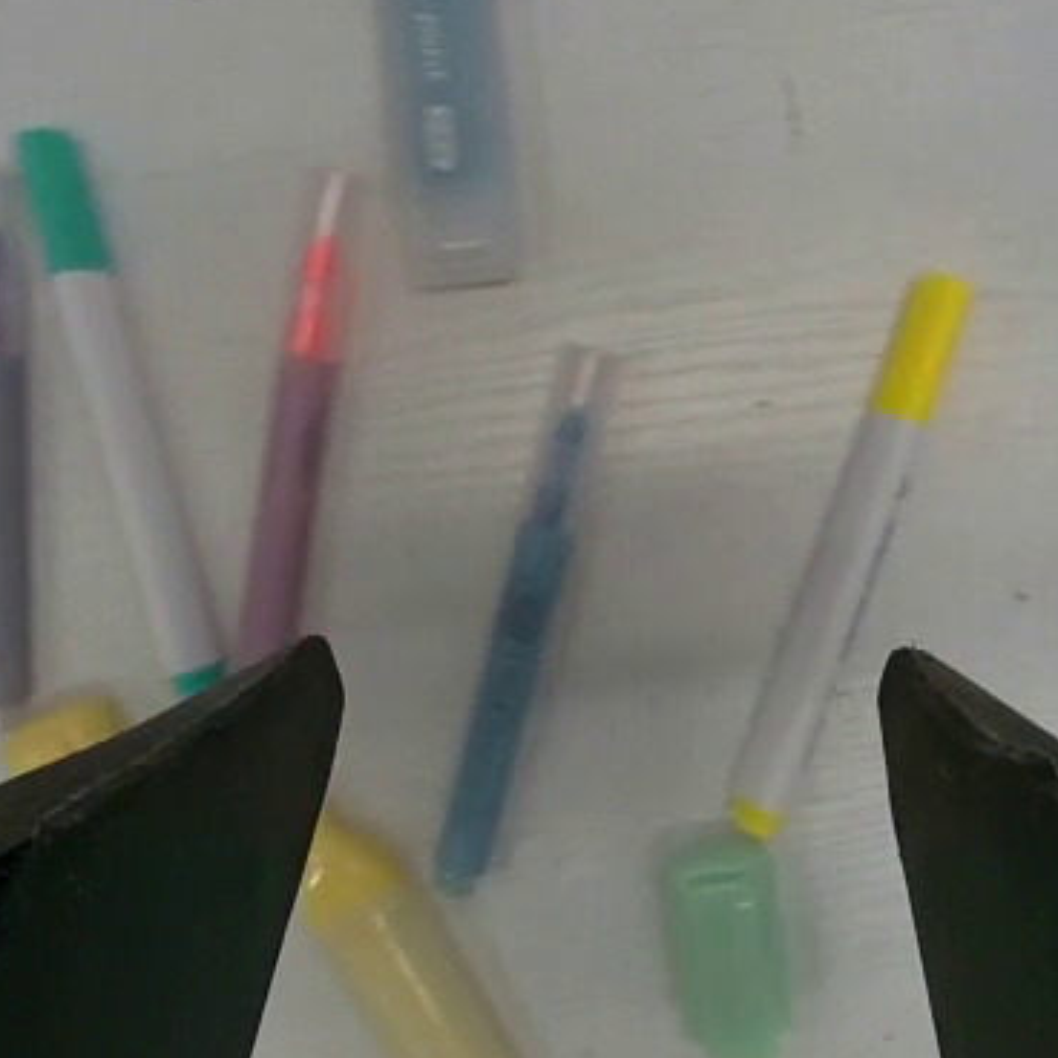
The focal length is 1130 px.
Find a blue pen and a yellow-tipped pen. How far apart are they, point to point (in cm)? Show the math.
Blue pen: at (432, 76), depth ≈ 22.8 cm
Yellow-tipped pen: at (840, 564), depth ≈ 24.1 cm
Difference across the image ≈ 13.1 cm
Depth difference = 24.1 - 22.8 = 1.3 cm
Distance = √(difference across the image² + depth difference²) = √(13.1² + 1.3²) = 13.2 cm
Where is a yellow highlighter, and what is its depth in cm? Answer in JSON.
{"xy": [424, 996], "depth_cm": 24.5}
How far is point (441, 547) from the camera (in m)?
0.24
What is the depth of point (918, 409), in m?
0.24
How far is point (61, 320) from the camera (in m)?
0.24
